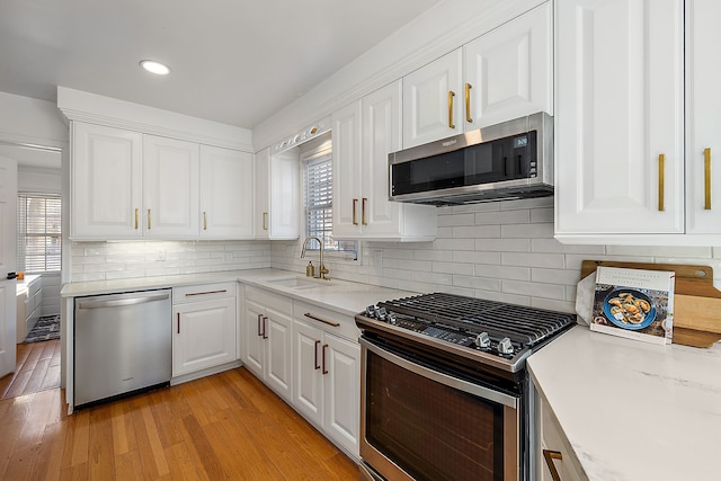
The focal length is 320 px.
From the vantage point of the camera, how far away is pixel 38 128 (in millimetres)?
2781

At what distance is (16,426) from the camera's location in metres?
2.24

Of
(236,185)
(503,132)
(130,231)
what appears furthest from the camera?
(236,185)

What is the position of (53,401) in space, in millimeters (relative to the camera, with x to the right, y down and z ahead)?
(-2464, 1293, 2596)

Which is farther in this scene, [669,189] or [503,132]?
[503,132]

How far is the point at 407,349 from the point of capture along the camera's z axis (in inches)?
54.1

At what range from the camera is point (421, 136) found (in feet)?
5.67

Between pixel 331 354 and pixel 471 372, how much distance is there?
1.00m

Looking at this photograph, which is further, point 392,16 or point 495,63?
point 392,16

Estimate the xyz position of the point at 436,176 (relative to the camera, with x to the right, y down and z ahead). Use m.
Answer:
(0.37, -0.31, 1.56)

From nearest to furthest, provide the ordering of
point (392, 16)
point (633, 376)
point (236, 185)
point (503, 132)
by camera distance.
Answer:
point (633, 376), point (503, 132), point (392, 16), point (236, 185)

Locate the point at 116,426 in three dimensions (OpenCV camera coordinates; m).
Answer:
(-1.71, 1.30, 2.26)

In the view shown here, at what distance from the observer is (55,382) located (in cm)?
289

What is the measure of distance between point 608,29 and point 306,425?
2631mm

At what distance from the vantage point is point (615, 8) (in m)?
1.10

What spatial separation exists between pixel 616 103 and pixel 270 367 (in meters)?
2.69

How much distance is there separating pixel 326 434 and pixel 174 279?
1.99 metres

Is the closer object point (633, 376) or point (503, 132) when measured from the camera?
point (633, 376)

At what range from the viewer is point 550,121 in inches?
48.9

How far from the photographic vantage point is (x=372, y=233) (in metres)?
2.07

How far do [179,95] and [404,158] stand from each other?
7.01 feet

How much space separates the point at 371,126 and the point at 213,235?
216 cm

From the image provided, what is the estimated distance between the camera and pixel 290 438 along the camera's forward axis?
83.5 inches
